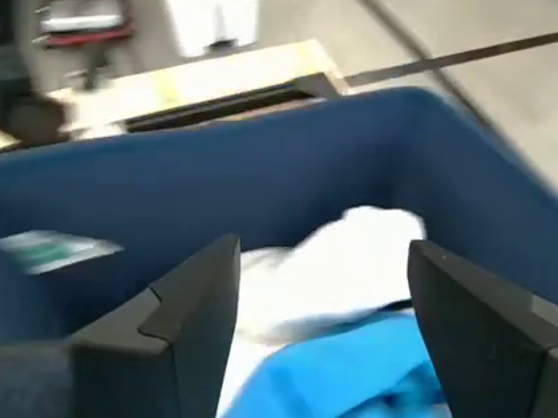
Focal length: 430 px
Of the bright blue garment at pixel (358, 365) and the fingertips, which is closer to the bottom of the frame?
the bright blue garment at pixel (358, 365)

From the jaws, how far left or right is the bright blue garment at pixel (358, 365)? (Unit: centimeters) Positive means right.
+2.1

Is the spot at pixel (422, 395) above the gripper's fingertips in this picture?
no

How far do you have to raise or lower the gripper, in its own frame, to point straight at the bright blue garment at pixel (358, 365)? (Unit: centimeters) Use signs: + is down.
+8.3

